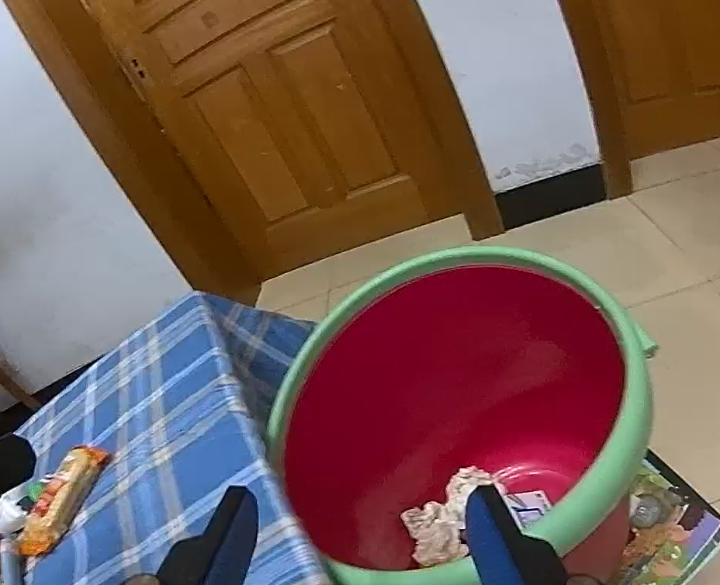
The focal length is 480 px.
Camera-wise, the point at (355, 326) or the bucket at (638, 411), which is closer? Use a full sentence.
Of the two, the point at (355, 326) and the bucket at (638, 411), the one nearest the camera is the bucket at (638, 411).

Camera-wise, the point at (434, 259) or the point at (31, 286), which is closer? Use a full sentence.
Of the two, the point at (434, 259) and the point at (31, 286), the one nearest the camera is the point at (434, 259).

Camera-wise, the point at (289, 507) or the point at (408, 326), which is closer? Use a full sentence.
Of the two, the point at (289, 507) and the point at (408, 326), the one nearest the camera is the point at (289, 507).

